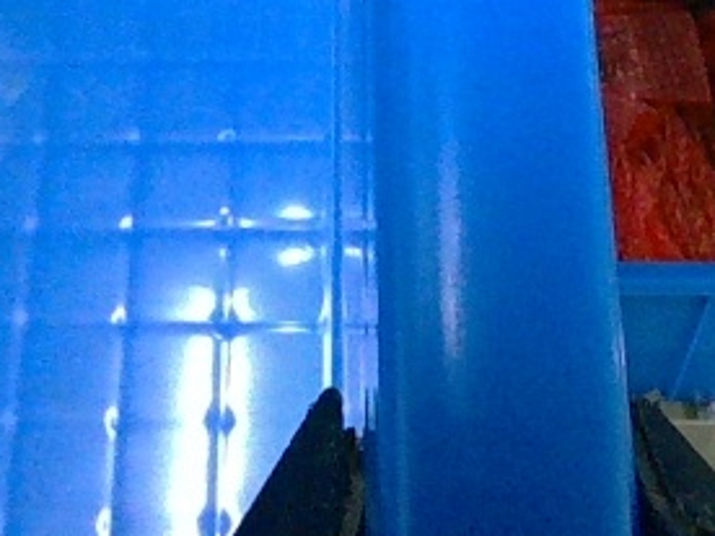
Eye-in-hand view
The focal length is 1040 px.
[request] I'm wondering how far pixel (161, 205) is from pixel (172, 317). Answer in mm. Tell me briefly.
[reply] Going straight from pixel (172, 317) to pixel (161, 205) covers 27 mm.
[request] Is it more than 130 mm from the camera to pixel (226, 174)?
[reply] Yes
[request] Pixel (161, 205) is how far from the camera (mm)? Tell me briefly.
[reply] The z-distance from the camera to pixel (161, 205) is 245 mm.
